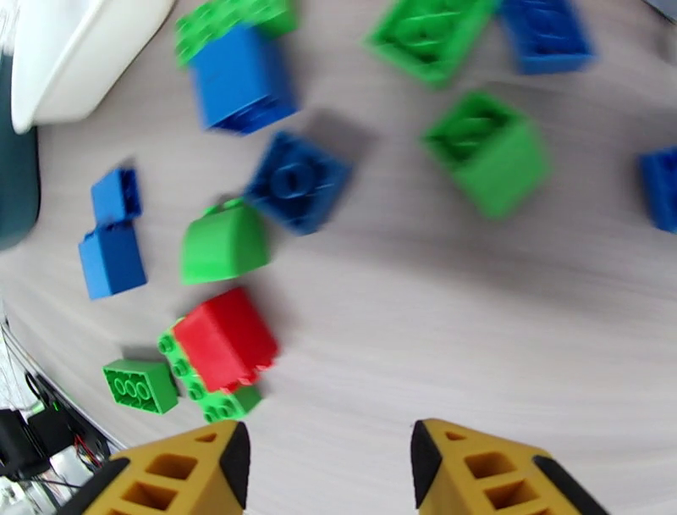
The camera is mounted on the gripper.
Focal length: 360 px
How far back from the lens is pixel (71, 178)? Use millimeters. It's roughly 224 millimeters from the lens.
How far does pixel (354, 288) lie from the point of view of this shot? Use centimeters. The camera is 15.6 centimeters from pixel (354, 288).
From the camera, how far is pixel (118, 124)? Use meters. Depth: 0.192 meters.
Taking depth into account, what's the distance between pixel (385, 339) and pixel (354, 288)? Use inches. Just about 1.1 inches.
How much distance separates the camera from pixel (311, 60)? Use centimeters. I'd estimate 14.2 centimeters.
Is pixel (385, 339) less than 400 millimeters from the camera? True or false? true
